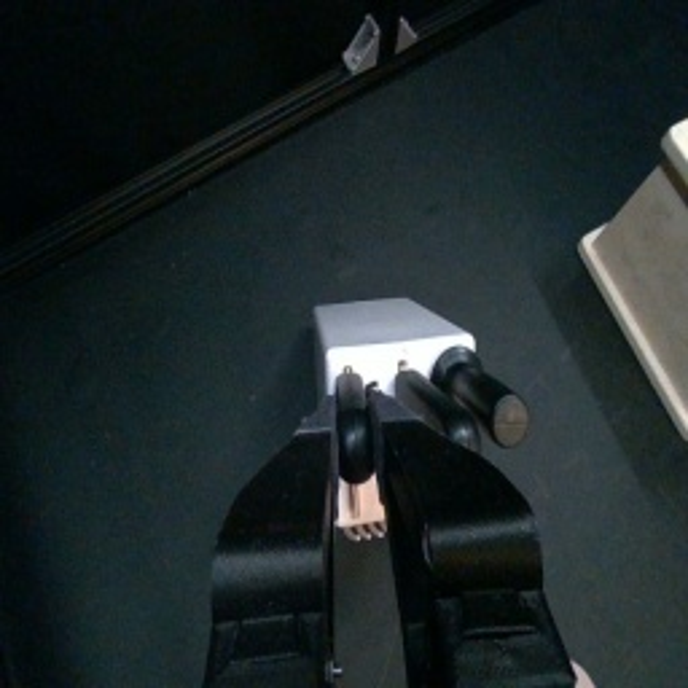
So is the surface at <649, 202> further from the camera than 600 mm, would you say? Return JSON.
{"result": false}
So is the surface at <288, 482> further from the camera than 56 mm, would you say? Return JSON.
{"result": true}
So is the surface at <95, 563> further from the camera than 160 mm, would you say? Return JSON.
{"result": true}
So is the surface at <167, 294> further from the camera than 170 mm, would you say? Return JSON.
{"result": true}
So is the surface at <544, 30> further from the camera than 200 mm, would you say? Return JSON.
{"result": true}
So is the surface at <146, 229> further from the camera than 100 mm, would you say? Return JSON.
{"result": true}
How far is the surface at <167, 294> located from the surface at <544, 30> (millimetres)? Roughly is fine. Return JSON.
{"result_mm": 448}
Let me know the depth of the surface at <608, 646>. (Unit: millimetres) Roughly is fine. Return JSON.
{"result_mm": 288}
